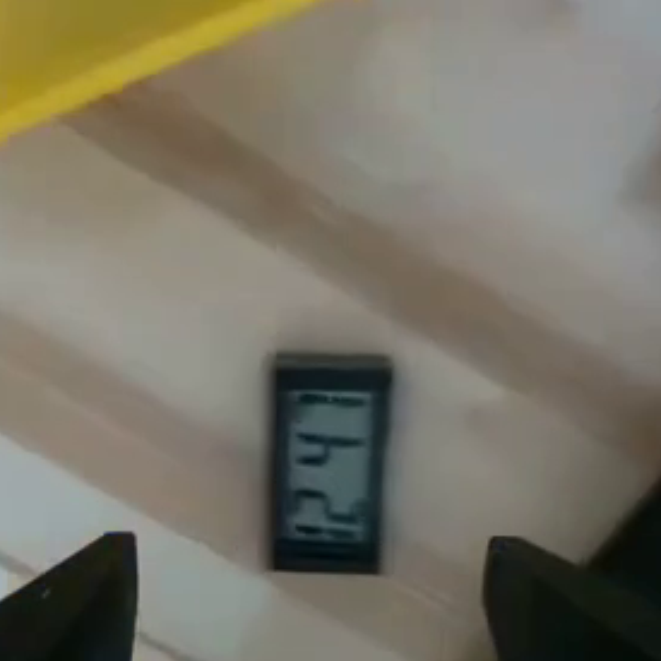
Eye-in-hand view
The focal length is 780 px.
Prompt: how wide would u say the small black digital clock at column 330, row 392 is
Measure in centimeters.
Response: 3.1 cm

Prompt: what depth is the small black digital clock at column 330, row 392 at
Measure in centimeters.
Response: 21.5 cm

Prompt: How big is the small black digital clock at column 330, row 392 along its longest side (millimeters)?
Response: 64 mm

